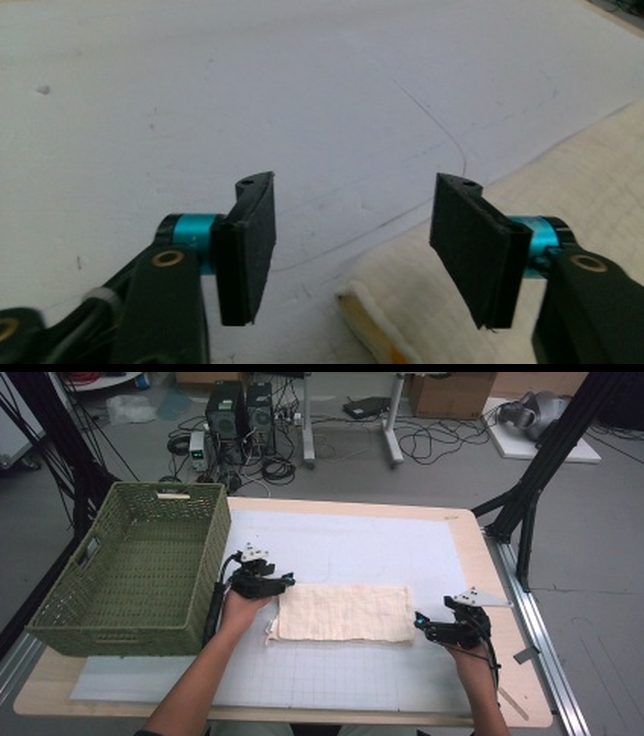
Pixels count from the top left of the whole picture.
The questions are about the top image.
The camera is separated from the cloth at (577, 188) by one hundred eighty-two millimetres.
The estimated depth of point (173, 157) from the camera is one hundred fifty millimetres.
From where the picture was taken, point (239, 30) is about two hundred twenty-five millimetres away.
In this image, the depth of point (490, 182) is roughly one hundred seventy-four millimetres.
The camera sees point (251, 295) at a depth of seventy-two millimetres.
The range from the camera to point (501, 228) is seventy millimetres.
Of the two, point (48, 82) and point (615, 268), the one nearest the camera is point (615, 268).
